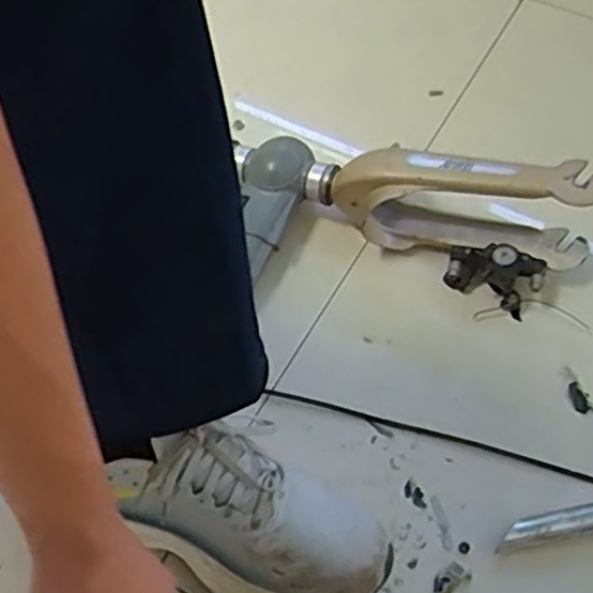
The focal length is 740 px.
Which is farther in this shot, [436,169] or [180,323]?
[436,169]

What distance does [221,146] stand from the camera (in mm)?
368

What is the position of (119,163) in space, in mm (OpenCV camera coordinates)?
(-92, -69, 383)

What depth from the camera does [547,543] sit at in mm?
571

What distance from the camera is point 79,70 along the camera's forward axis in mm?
355

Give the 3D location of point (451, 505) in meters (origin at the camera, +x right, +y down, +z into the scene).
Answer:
(0.123, 0.167, 0.593)

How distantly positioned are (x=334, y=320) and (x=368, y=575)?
0.26 m

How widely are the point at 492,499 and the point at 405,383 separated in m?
0.12

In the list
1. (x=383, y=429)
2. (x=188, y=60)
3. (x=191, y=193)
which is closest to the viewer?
(x=188, y=60)

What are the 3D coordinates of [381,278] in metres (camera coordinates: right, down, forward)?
(0.081, -0.017, 0.709)

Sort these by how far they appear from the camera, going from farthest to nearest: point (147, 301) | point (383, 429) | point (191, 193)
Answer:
point (383, 429) > point (147, 301) > point (191, 193)

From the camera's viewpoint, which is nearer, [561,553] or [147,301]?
[147,301]

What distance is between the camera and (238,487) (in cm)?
49.8

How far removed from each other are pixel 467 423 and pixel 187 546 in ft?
0.83

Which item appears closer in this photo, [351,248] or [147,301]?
[147,301]

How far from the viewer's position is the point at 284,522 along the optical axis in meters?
0.51

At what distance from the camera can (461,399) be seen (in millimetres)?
638

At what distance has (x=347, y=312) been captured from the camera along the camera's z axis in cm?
69.2

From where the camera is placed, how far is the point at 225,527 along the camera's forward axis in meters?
0.50

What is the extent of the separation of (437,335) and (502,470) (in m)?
0.13

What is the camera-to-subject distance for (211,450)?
1.641ft

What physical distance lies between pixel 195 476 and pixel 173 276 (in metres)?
0.16

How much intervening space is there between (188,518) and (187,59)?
1.024 feet
